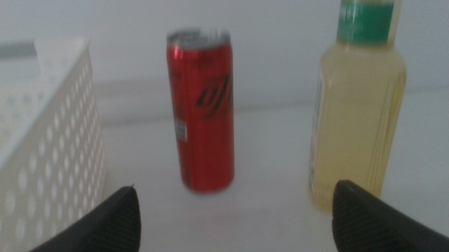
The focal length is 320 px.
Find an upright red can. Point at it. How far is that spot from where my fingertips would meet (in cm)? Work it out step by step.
Where the fingertips would meet: at (234, 208), depth ≈ 11.9 cm
Upright red can: at (201, 110), depth ≈ 27.0 cm
Ahead = object depth - fingertip depth = 27.0 - 11.9 = 15.1 cm
Right of the fingertips ≈ -2.3 cm
Down from the fingertips ≈ -4.4 cm
Straight-line distance = √(ahead² + right² + down²) = √(15.1² + (-2.3)² + (-4.4)²) = 15.9 cm
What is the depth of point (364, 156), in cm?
26.4
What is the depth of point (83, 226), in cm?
8.7
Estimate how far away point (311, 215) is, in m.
0.29
